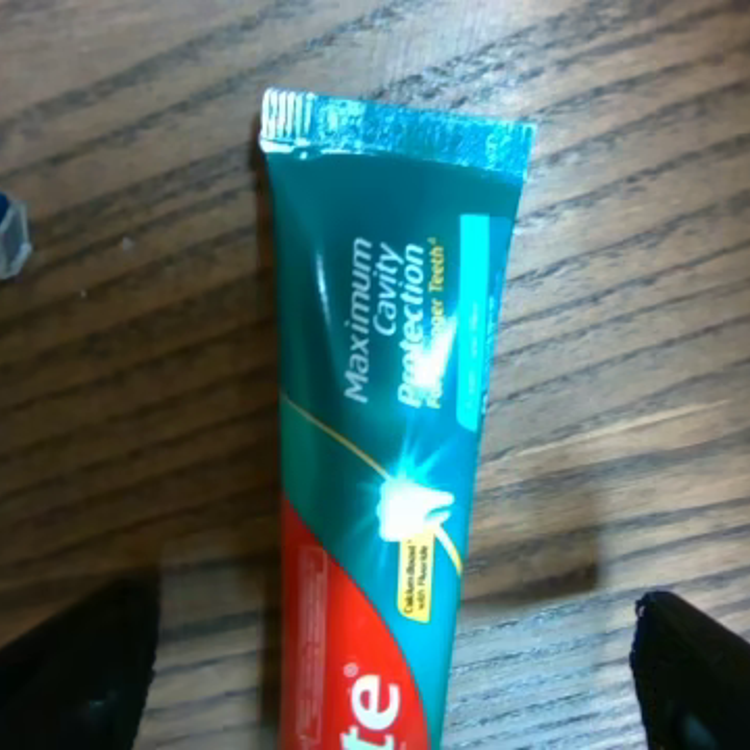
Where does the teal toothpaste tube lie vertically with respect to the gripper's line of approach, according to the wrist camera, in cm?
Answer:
up: 5.7
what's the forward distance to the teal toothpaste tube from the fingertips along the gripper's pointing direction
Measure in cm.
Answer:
1.6
